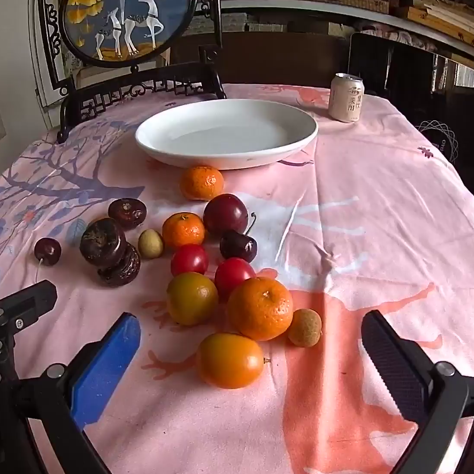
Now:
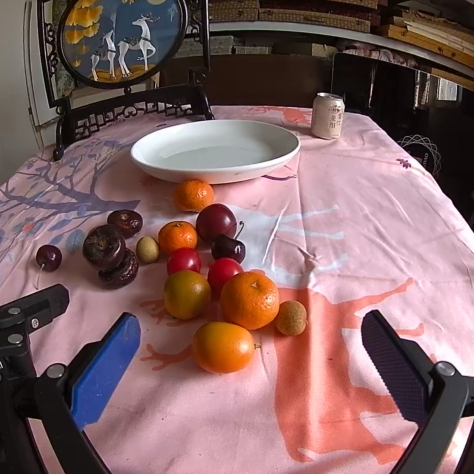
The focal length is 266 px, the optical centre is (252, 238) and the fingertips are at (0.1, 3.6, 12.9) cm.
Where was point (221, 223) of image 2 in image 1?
[231, 216]
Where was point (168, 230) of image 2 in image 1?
[173, 223]
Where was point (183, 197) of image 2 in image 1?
[190, 185]
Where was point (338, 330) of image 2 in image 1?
[354, 341]
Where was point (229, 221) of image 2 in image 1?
[240, 213]
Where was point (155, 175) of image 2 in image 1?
[160, 159]
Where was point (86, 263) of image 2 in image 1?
[85, 260]
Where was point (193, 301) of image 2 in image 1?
[198, 306]
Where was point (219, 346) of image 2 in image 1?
[225, 360]
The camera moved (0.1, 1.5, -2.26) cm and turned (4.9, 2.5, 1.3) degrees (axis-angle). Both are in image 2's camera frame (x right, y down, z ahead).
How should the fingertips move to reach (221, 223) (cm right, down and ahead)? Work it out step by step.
Match in image 1: (231, 216)
Lens distortion: small
Corrected for the turn = (231, 216) rotated by (-4.9, -2.5, -1.3) degrees = (219, 239)
Disparity in y = 239 - 223 = 16 px
Pixels from centre = 239 - 238 = 1 px
Depth = (focal length * move down - pixels from centre * move ahead) / disparity = (266 * 1.5 - 1 * (-2.26)) / 16 = (399 - (-2.26)) / 16 = 401.26 / 16 = 25.1 cm
Right of the camera = (x - centre x) * depth / focal length = (221 - 252) * 25.1 / 266 = -2.9 cm
Down from the camera = (y - centre y) * depth / focal length = (223 - 238) * 25.1 / 266 = -1.4 cm
Offset = (right, down, depth) - fingertips = (-2.9, -1.4, 25.1) - (0.1, 3.6, 12.9) = (-3.0, -5.0, 12.2) cm
Between the fingers? no
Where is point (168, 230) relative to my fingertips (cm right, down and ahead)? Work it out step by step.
Match in image 1: (173, 223)
Lens distortion: small
Corrected for the turn = (173, 223) rotated by (-4.9, -2.5, -1.3) degrees = (160, 248)
Disparity in y = 248 - 230 = 18 px
Pixels from centre = 248 - 238 = 10 px
Depth = (focal length * move down - pixels from centre * move ahead) / disparity = (266 * 1.5 - 10 * (-2.26)) / 18 = (399 - (-22.6)) / 18 = 421.6 / 18 = 23.4 cm
Right of the camera ≈ -7.6 cm
Down from the camera ≈ -0.7 cm
Offset = (right, down, depth) - fingertips = (-7.6, -0.7, 23.4) - (0.1, 3.6, 12.9) = (-7.7, -4.3, 10.5) cm
Between the fingers? no
